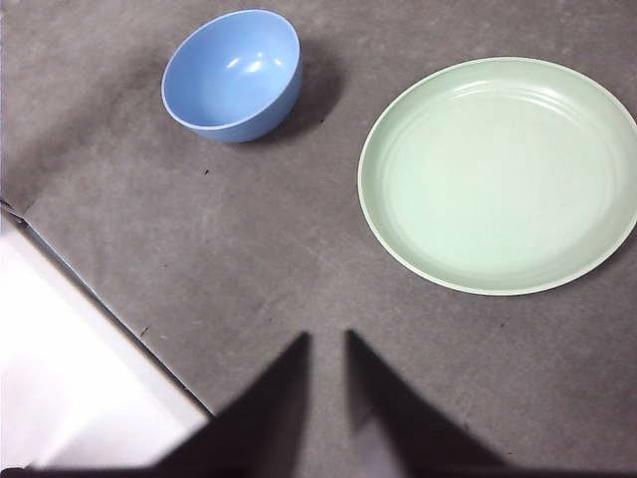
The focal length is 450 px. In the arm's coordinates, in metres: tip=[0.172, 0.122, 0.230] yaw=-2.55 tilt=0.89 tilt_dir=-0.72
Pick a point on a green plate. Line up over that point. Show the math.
Green plate: pixel (499, 166)
Where the gripper would land: (420, 420)
Gap right in the picture ≈ 0.079 m
Gap up in the picture ≈ 0.183 m
Picture right, in the arm's axes = (cos(yaw), sin(yaw)) = (cos(-2.55), sin(-2.55)) = (-0.830, -0.558)
Picture up, in the arm's axes = (-sin(yaw), cos(yaw)) = (0.558, -0.830)
Move = gap right × picture right + gap up × picture up = 0.079 × (-0.830, -0.558) + 0.183 × (0.558, -0.830) = (0.037, -0.196) m
Target = tip + move = (0.172, 0.122) + (0.037, -0.196) = (0.209, -0.074) m
Distance to move = √(0.037² + (-0.196)²) = 0.199 m
Lined up before moving (within 0.02 m)? 0.199 ≥ 0.02, so no
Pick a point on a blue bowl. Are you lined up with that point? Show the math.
Blue bowl: pixel (231, 84)
Where the gripper would land: (420, 420)
Gap right in the picture ≈ -0.162 m
Gap up in the picture ≈ 0.324 m
Picture right, in the arm's axes = (cos(yaw), sin(yaw)) = (cos(-2.55), sin(-2.55)) = (-0.830, -0.558)
Picture up, in the arm's axes = (-sin(yaw), cos(yaw)) = (0.558, -0.830)
Move = gap right × picture right + gap up × picture up = -0.162 × (-0.830, -0.558) + 0.324 × (0.558, -0.830) = (0.315, -0.179) m
Target = tip + move = (0.172, 0.122) + (0.315, -0.179) = (0.487, -0.057) m
Distance to move = √(0.315² + (-0.179)²) = 0.362 m
Lined up (within 0.02 m)? 0.362 ≥ 0.02, so no
